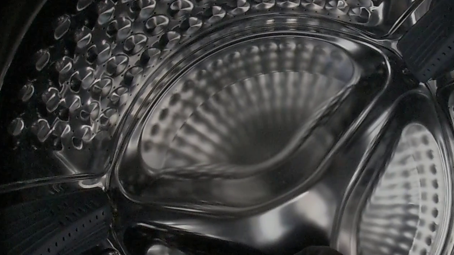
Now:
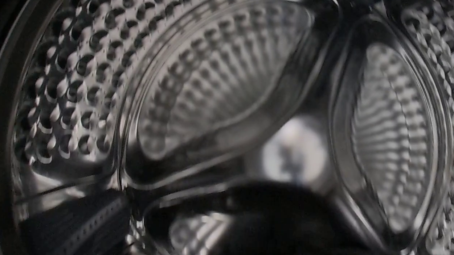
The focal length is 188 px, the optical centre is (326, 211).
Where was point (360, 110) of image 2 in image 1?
[376, 194]
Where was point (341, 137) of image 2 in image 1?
[347, 222]
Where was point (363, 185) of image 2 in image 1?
out of view
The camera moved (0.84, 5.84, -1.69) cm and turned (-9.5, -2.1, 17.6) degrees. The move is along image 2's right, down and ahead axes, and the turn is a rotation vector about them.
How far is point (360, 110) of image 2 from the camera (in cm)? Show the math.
In image 1: (376, 194)
Lens distortion: too large to triangulate
Depth ~ 22.4 cm
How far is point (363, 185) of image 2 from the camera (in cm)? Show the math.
In image 1: out of view, so can't triangulate
Depth ~ 24.4 cm
